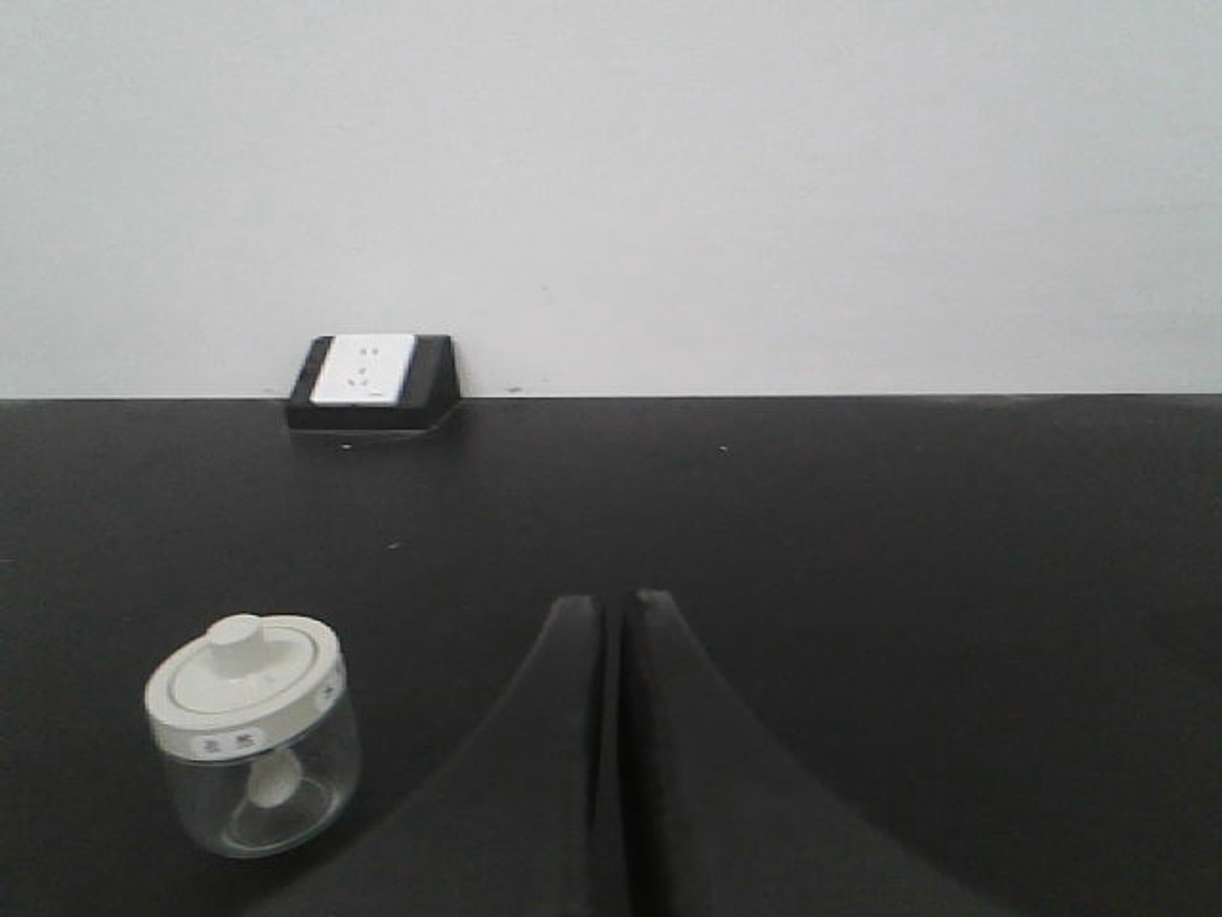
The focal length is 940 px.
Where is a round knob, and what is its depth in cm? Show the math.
Pixel: (235, 639)
Edges: (231, 616), (244, 673)
Apparent span = sqrt((244 - 231)^2 + (673 - 616)^2) = 58 px
True span: about 2.6 cm
Depth = focal length * true span / apparent span = 940 * 2.6 / 58 = 42.1 cm
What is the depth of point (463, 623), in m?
0.587
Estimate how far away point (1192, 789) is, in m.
0.425
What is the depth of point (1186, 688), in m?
0.490
